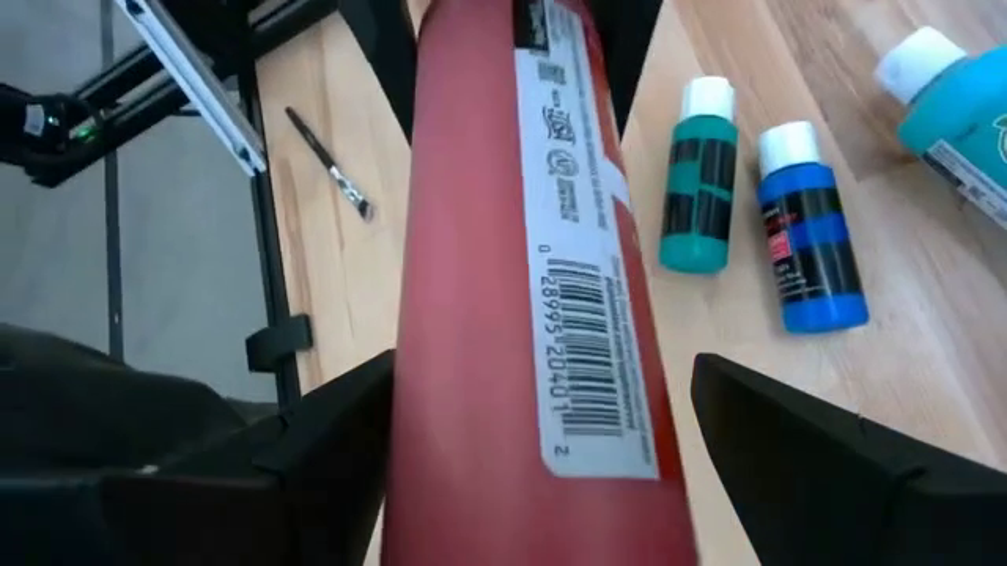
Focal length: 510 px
Question: Consider two statements: the red bottle @ (537, 480) is to the right of the small blue bottle @ (815, 274), and the red bottle @ (537, 480) is to the left of the small blue bottle @ (815, 274). Which statement fails, the first claim or the second claim?
Answer: the first claim

Question: When a scanner sweeps this picture from top to bottom, does it reach the red bottle @ (537, 480) earlier than the white cap @ (929, 52)?
Answer: no

Question: If a tool sweeps the white cap @ (929, 52) leftward in the camera image, does the white cap @ (929, 52) get closer to the red bottle @ (537, 480)?
Answer: yes

Question: Imagine walking toward the camera from a point far beyond both objects along its line of sight. Which would you reach second, the small blue bottle @ (815, 274) or the red bottle @ (537, 480)?
Answer: the red bottle

